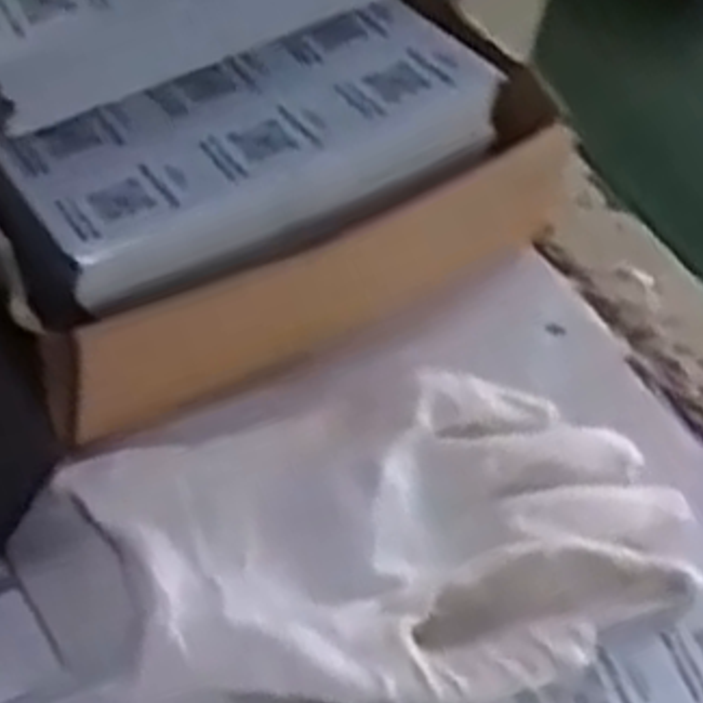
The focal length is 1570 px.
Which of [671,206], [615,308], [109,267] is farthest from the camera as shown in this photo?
[671,206]

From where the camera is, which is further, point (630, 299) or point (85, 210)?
point (630, 299)

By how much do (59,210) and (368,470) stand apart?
123 millimetres

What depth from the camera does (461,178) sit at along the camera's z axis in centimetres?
46.3

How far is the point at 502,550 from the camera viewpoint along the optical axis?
44.8 centimetres

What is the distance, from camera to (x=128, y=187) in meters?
0.42

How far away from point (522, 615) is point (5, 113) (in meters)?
0.20

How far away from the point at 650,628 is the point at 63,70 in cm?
22.0

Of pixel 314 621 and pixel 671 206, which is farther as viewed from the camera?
pixel 671 206

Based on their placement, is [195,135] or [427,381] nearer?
[195,135]

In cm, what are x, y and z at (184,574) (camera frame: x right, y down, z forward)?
(-4.6, 6.1, 43.8)

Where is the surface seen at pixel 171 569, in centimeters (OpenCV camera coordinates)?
(-5.0, 6.0, 44.0)

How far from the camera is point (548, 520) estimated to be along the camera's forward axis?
0.46 metres

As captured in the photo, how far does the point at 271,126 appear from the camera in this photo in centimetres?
43.4

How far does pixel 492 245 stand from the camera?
0.51 metres

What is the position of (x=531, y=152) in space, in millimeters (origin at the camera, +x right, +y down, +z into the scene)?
(54, -60, 473)

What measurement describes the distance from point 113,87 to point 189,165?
3.2 cm

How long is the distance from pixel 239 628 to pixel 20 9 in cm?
17.7

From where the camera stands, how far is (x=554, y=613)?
43.2 centimetres

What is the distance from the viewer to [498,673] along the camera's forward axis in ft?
1.38

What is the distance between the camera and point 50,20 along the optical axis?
42.0 cm

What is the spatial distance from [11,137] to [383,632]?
16.9 cm

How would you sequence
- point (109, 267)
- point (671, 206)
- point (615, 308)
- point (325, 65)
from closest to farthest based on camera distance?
point (109, 267), point (325, 65), point (615, 308), point (671, 206)
